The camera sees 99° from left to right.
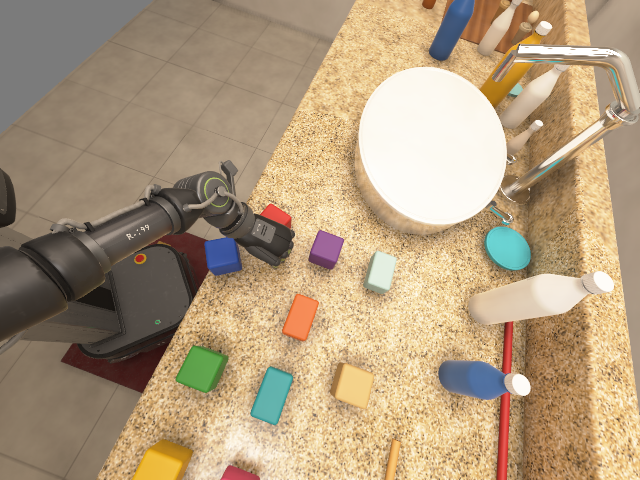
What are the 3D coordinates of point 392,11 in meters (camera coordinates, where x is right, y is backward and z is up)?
(0.277, -1.043, 0.873)

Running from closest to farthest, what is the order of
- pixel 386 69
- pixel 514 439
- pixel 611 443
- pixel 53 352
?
pixel 611 443 < pixel 514 439 < pixel 386 69 < pixel 53 352

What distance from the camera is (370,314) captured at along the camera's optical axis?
0.585 meters

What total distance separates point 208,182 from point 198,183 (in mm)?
15

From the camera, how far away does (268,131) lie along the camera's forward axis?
1.859 meters

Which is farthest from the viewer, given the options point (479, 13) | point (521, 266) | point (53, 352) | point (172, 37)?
point (172, 37)

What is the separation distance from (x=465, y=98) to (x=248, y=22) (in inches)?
90.94

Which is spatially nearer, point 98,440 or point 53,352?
point 98,440

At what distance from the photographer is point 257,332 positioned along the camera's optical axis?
544mm

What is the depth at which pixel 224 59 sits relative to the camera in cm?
207.7

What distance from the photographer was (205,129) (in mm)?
1801

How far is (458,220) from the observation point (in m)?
0.598

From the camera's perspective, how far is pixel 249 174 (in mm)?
1709

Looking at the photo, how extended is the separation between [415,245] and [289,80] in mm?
1926

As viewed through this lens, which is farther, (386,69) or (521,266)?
(386,69)

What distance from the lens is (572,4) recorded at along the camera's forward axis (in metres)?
0.934

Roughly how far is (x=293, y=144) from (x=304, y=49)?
1.985 metres

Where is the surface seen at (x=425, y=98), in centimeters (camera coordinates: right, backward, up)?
(28.7, -74.2, 38.5)

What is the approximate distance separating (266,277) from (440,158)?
1.643 feet

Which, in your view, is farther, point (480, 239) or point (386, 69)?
point (386, 69)

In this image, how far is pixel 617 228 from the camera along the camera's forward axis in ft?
3.545

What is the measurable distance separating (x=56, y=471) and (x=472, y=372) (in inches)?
62.51

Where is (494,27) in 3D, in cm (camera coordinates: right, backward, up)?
(59.3, -92.7, 72.2)
